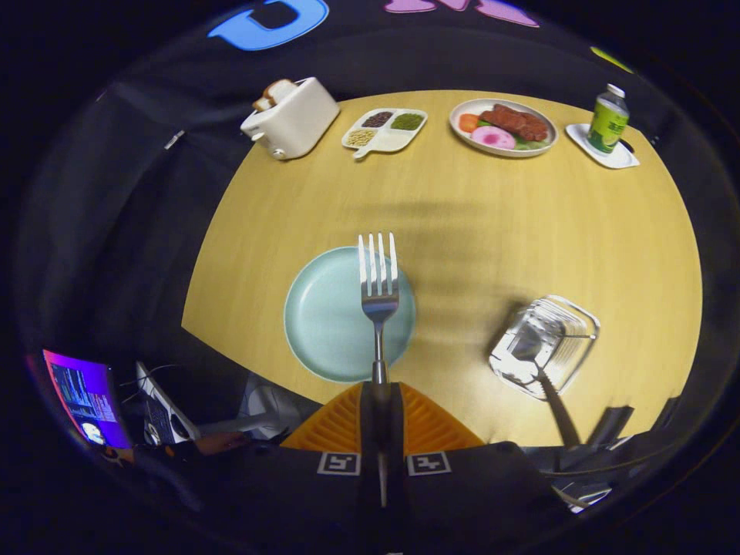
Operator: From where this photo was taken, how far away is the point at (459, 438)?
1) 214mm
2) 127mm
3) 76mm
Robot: 3
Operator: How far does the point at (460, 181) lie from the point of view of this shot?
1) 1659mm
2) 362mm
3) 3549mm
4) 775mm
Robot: 2
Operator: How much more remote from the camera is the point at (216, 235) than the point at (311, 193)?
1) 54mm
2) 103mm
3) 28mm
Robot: 2
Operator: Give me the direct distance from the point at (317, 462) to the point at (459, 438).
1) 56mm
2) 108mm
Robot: 1
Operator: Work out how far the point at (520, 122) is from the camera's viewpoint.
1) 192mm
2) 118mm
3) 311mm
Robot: 3
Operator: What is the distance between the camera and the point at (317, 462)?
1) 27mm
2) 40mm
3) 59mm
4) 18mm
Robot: 3
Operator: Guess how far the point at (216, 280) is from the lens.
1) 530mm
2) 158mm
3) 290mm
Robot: 1
